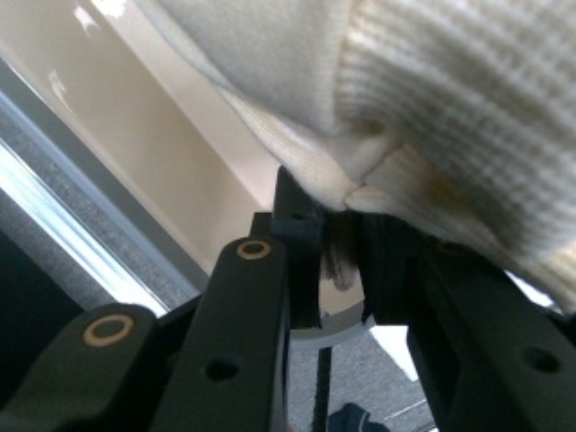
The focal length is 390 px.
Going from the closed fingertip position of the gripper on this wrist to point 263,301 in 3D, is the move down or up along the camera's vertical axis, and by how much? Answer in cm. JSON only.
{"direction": "down", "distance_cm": 1.9}

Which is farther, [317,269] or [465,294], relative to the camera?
[317,269]

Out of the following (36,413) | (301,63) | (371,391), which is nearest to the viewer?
(36,413)

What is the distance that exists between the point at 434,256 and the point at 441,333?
0.02 meters

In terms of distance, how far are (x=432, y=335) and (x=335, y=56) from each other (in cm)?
5.8

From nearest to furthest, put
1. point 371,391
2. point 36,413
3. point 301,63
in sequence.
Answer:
point 36,413
point 301,63
point 371,391

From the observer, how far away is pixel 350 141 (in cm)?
7.6

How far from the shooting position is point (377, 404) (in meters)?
1.09

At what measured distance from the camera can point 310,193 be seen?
0.293 feet

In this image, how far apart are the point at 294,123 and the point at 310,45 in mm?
19

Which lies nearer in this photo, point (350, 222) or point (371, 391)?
point (350, 222)

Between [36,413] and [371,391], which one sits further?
[371,391]

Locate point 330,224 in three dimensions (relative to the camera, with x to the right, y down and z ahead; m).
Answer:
(0.011, 0.002, 0.102)

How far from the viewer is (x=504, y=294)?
6.5cm

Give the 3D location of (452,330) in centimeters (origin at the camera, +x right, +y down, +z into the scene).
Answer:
(2.8, 1.9, 6.4)

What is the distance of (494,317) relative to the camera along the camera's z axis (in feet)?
0.19

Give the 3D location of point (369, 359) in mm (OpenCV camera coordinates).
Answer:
(220, 382, 1031)

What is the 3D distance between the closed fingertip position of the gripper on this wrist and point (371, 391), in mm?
1106

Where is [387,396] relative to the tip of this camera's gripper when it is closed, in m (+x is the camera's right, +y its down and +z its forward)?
(0.270, 0.512, 0.969)

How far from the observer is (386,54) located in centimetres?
6.1

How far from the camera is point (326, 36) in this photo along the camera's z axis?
0.06m

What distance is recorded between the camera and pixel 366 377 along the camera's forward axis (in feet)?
3.46

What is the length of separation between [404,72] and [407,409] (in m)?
1.22

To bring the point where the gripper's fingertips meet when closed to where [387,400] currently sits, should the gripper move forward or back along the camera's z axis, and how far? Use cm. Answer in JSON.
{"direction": "forward", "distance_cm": 97.4}

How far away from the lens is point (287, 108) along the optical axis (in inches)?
3.07
